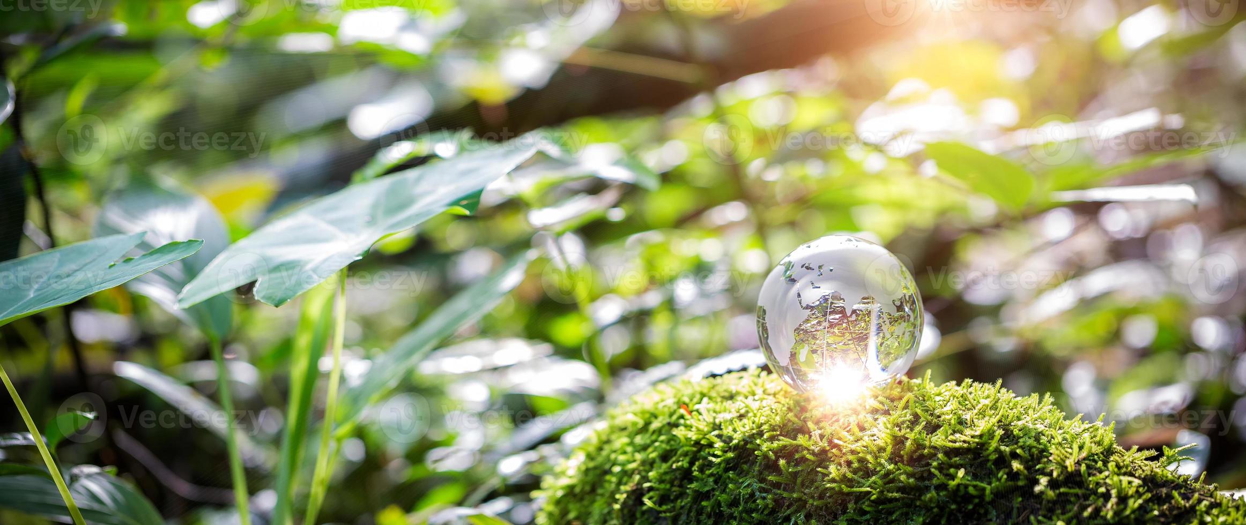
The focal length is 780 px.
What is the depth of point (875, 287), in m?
0.272
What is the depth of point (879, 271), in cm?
27.3
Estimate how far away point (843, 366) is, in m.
0.278
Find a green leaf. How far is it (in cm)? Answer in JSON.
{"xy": [350, 225], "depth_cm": 28.9}
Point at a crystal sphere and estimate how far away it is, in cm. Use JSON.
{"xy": [839, 315], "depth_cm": 27.3}
